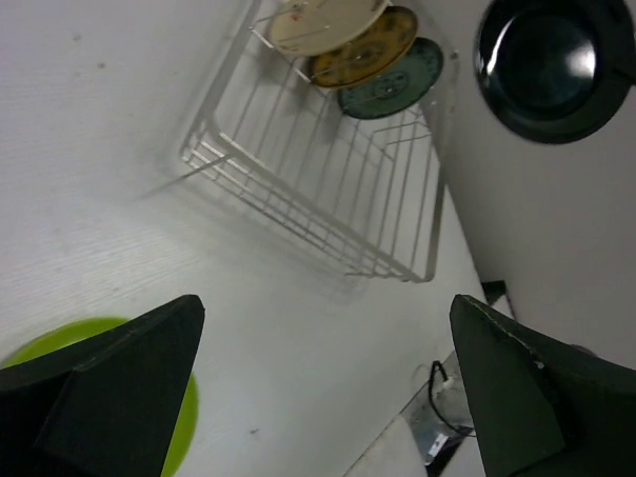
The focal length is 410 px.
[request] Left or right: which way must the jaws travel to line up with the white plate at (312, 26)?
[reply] left
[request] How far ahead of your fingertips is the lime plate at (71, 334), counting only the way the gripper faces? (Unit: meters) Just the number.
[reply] 0.063
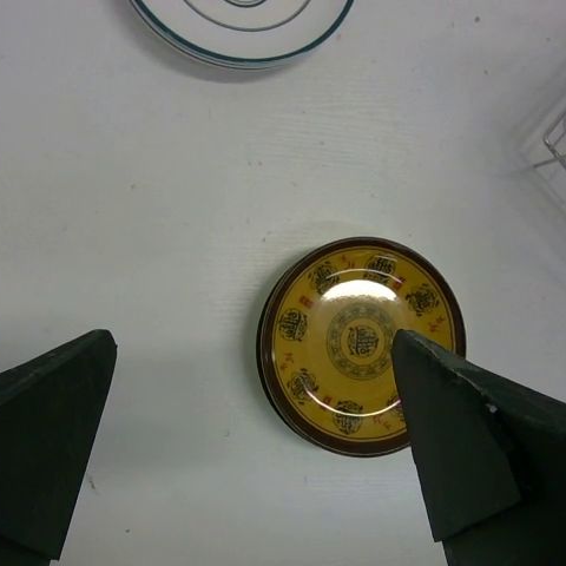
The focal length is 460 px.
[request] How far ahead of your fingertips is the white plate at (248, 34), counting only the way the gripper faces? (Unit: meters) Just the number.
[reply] 0.268
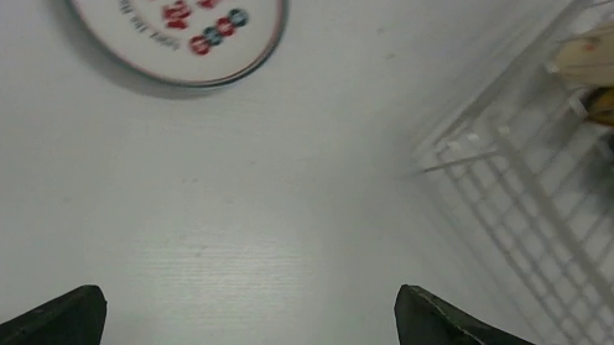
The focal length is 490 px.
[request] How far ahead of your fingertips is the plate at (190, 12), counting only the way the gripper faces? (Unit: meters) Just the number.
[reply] 0.285
